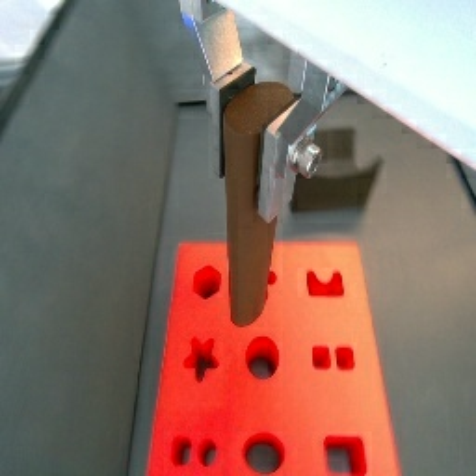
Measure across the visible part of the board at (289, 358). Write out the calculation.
Physical size: about 22.7 cm
Opposite edges: (164, 358), (378, 358)
Apparent size = 378 - 164 = 214 px
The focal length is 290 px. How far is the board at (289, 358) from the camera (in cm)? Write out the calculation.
Depth = focal length * physical size / apparent size = 290 * 22.7 / 214 = 30.8 cm
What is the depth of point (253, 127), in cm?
12.4
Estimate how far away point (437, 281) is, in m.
0.391
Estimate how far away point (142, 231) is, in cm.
42.5
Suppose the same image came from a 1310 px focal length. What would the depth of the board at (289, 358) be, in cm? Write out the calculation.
Depth = focal length * physical size / apparent size = 1310 * 22.7 / 214 = 139.0 cm
